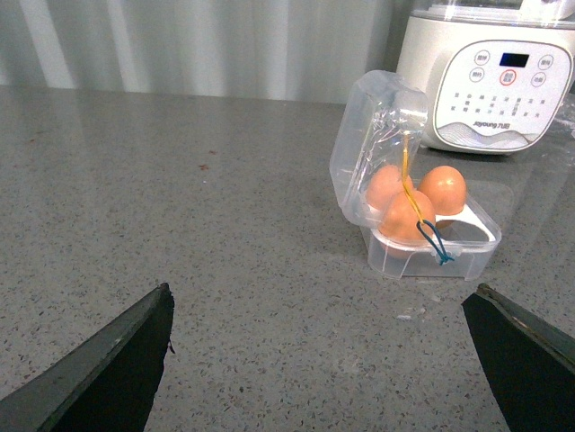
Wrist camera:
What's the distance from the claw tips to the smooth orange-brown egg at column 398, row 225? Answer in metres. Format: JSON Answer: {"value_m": 0.172}
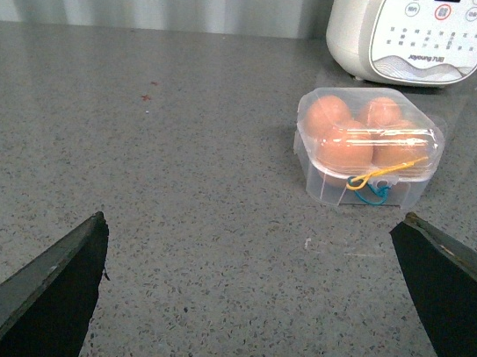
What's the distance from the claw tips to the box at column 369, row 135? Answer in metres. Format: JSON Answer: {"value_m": 0.189}
